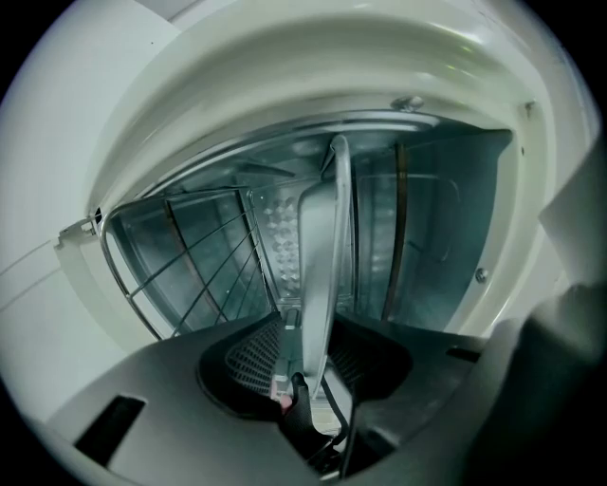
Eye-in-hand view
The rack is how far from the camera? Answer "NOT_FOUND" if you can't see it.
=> 12.7 centimetres.
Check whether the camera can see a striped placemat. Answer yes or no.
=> No.
